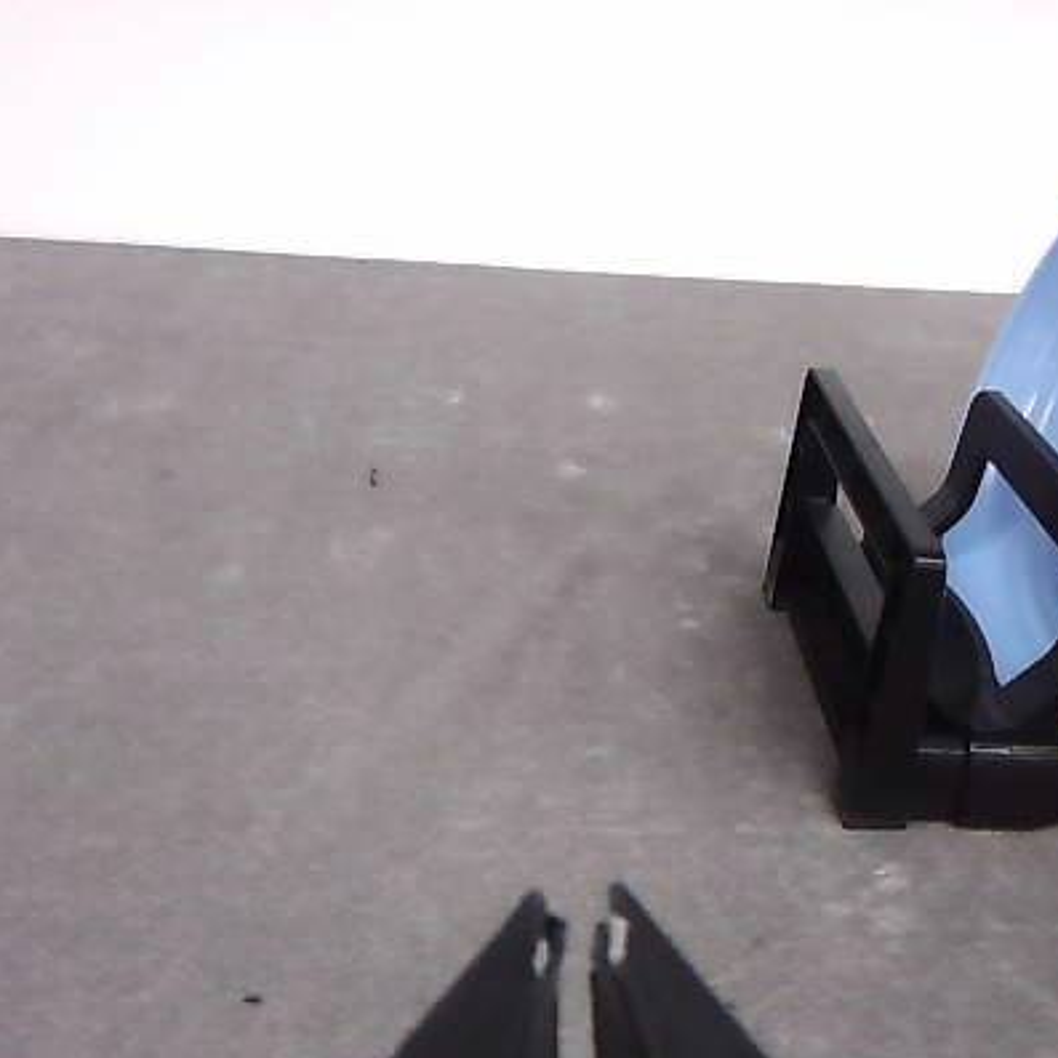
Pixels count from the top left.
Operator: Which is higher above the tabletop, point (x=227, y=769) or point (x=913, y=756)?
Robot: It's point (x=913, y=756).
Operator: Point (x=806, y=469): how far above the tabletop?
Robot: It's 1.9 inches up.
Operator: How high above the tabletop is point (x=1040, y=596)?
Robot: It's 1.2 inches up.
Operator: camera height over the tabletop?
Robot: It's 8.1 inches up.
